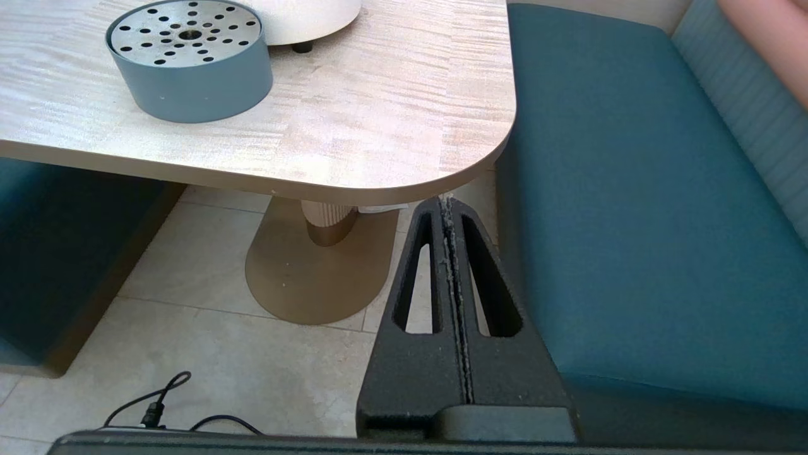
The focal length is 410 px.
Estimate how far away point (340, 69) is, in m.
0.421
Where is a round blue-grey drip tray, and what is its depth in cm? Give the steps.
Position in the image: (190, 60)
Endpoints: (122, 76), (265, 42)
Apparent size = √((265 - 122)² + (76 - 42)²) = 147 px
True size ≈ 11.5 cm
Depth = focal length · true size / apparent size = 410 · 11.5 / 147 = 32.1 cm
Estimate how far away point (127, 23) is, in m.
0.333
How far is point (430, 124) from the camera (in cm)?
37.3
